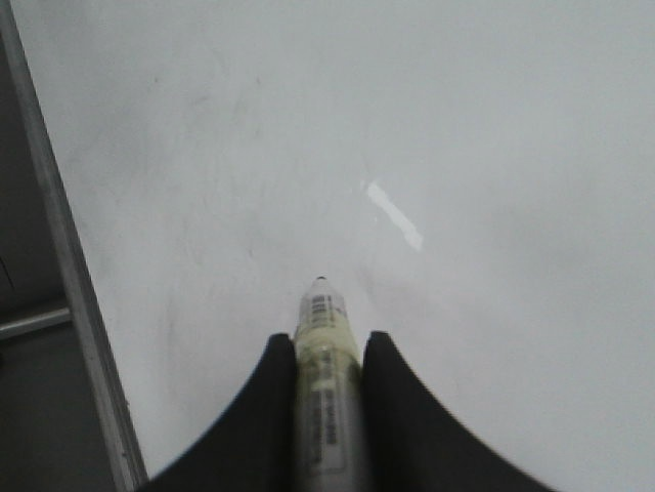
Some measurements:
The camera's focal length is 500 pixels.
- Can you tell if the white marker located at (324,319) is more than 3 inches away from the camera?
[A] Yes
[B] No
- [A]
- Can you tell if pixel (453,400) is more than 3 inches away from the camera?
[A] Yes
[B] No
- [A]
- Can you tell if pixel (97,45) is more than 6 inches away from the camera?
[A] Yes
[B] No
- [A]
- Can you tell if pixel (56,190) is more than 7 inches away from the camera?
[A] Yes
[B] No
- [A]
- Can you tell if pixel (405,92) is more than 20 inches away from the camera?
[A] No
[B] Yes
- [A]
